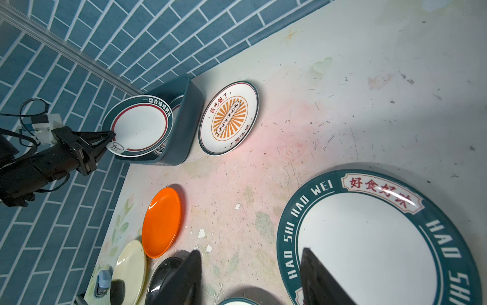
how far to the orange plate near 163,214 from the fingertips
Report lengths in centimeters. A rough figure will do.
41
how far to the lettered plate near 232,109 from the fingertips
Report lengths in centimeters. A rough figure will do.
36
